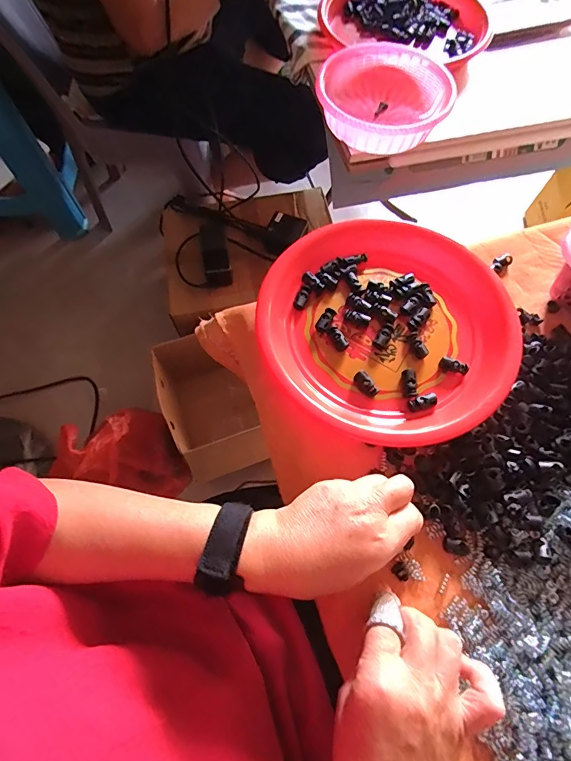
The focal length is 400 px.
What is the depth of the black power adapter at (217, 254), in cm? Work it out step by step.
Edge pixels: (210, 221), (220, 287)
Actual span ≈ 13.5 cm
Apparent span = √((220 - 210)² + (287 - 221)²) = 67 px
Distance from the camera = focal length × actual span / apparent span = 400 × 13.5 / 67 = 80.6 cm
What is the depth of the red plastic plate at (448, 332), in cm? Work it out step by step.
Edge pixels: (256, 334), (522, 334)
Actual span ≈ 27.5 cm
Apparent span = 522 - 256 = 266 px
Distance from the camera = focal length × actual span / apparent span = 400 × 27.5 / 266 = 41.4 cm
